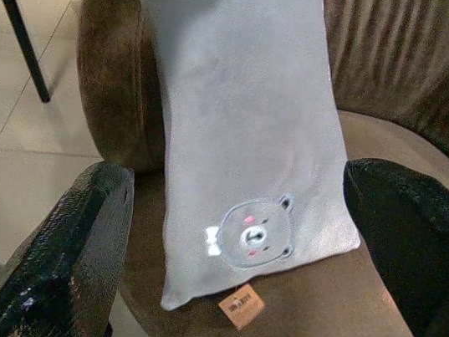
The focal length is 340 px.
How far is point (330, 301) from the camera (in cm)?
41.3
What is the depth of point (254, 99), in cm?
34.9
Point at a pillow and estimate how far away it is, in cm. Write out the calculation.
Location: (257, 159)
Edge pixels: (165, 129), (337, 116)
Size in pixels = √((337 − 165)² + (129 − 116)²) = 172 px
Physical size ≈ 19.3 cm
Depth = focal length × physical size / size in pixels = 340 × 19.3 / 172 = 38.2 cm
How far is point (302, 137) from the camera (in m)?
0.369
